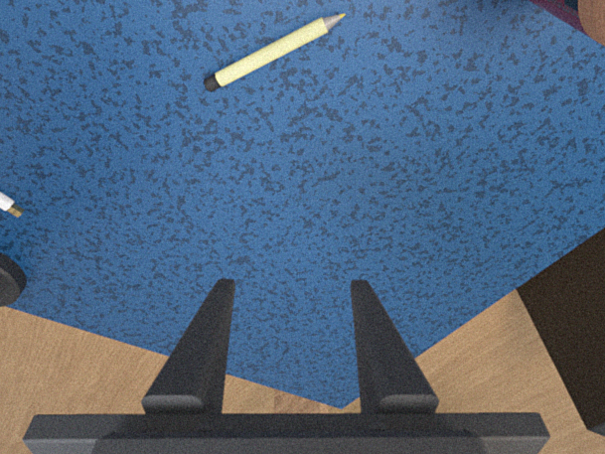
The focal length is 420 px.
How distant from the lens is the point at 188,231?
0.464 metres

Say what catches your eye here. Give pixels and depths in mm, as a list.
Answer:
- plug (4,202): 424 mm
- marker (271,52): 327 mm

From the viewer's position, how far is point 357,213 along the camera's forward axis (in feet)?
1.467

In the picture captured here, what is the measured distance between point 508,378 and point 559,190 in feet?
6.501

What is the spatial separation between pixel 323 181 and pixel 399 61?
0.132 metres

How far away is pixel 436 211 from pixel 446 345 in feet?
5.327

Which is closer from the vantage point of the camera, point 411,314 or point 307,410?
point 411,314

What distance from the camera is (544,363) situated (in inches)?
78.36

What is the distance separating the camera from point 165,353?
61.8 cm

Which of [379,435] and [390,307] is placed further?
[390,307]

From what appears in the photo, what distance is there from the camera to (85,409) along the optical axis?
226.7cm

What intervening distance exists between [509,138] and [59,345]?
2.041m

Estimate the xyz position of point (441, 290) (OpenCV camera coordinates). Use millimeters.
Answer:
(175, 80, 529)

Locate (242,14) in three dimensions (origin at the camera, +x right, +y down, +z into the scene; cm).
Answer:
(-4.5, -16.1, 32.0)

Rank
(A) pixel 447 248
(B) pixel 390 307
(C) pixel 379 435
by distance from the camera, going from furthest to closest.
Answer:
(B) pixel 390 307, (A) pixel 447 248, (C) pixel 379 435

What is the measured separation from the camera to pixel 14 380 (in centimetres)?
207.1

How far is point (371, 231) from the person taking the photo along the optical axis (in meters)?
0.465

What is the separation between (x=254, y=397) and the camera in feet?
7.194
